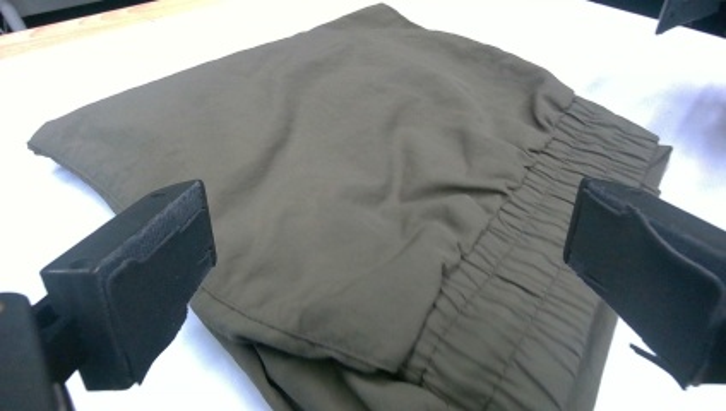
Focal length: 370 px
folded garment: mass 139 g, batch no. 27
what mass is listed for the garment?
139 g
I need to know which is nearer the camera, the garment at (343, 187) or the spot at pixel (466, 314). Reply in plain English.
The spot at pixel (466, 314) is nearer.
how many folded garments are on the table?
There's one folded garment.
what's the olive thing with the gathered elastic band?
folded piece of clothing
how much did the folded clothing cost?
Can't tell the price from a photo.
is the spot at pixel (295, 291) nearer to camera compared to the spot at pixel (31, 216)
Yes.
